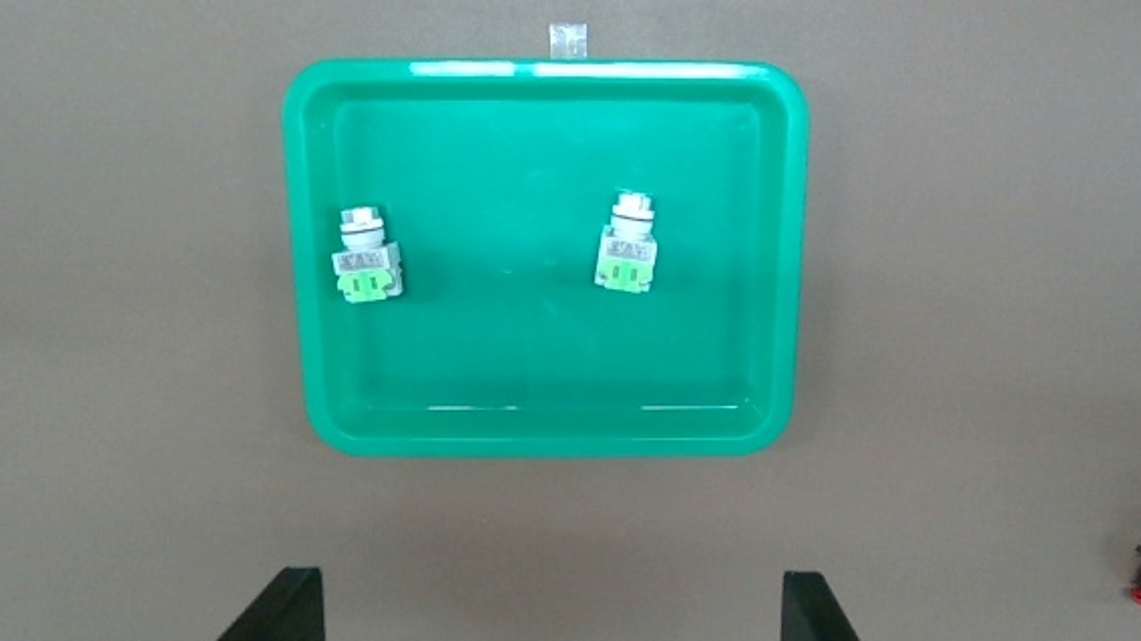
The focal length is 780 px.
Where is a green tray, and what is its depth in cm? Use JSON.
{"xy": [493, 165], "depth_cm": 52.4}
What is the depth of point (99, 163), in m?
0.518
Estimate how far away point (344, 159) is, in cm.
52.1
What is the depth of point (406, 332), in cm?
54.7
